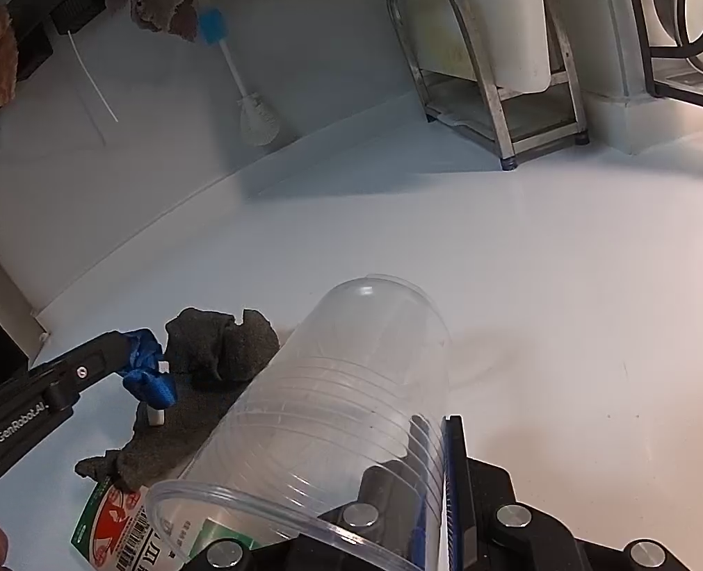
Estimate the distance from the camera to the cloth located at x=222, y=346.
22.9 centimetres
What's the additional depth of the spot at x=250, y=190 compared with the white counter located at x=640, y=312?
36.9 centimetres
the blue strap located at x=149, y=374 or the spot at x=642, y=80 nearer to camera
The blue strap located at x=149, y=374
